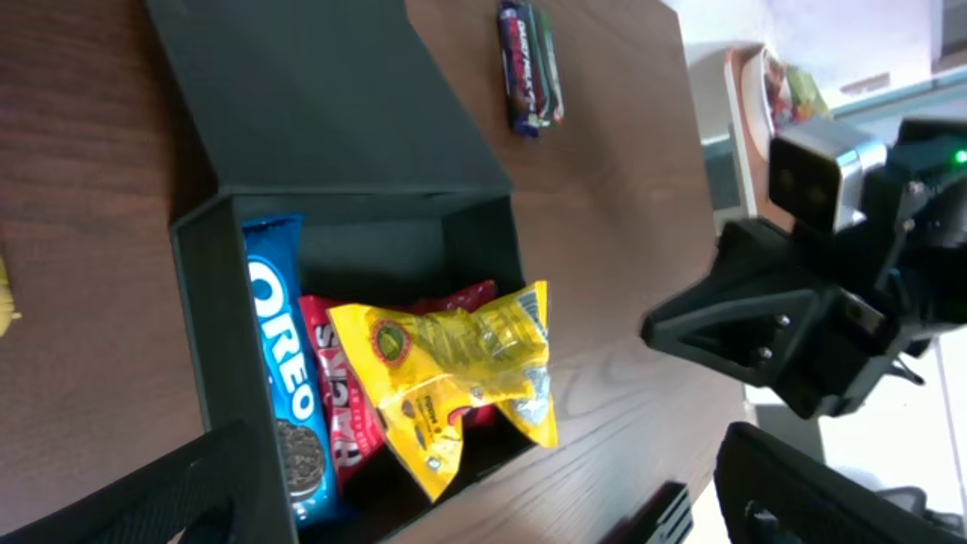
1. Placing cropped thumbnails of the yellow packet at x=441, y=363 and the blue Oreo pack at x=274, y=231 side by side in their original left-to-right order, which would be at the right end, the blue Oreo pack at x=274, y=231 or the yellow packet at x=441, y=363? Return JSON.
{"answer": "the yellow packet"}
2. If the photo were cut vertically halfway between the blue Oreo pack at x=274, y=231 and the yellow packet at x=441, y=363, would the blue Oreo pack at x=274, y=231 be on the left or right piece? Return JSON.
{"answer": "left"}
